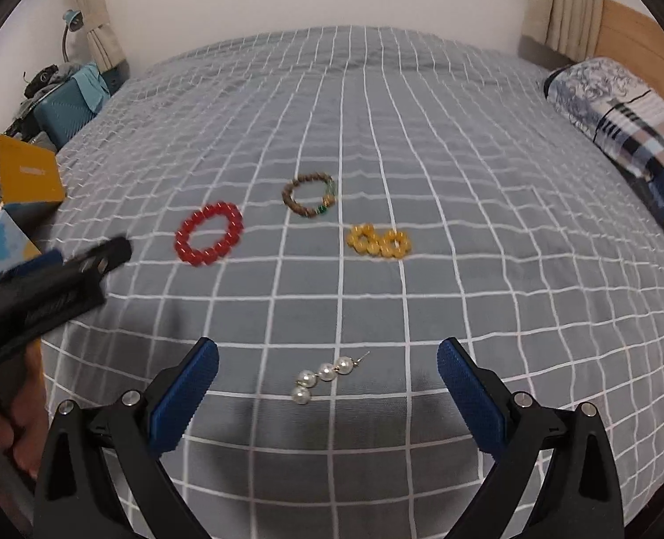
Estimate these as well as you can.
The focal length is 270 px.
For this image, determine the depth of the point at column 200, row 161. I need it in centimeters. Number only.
32.9
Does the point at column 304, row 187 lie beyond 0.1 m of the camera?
yes
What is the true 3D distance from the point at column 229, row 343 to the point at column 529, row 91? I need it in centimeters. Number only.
95.8
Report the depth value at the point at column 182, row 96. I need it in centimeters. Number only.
56.9
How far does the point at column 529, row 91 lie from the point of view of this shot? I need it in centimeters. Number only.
52.5
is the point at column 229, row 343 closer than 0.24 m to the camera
yes
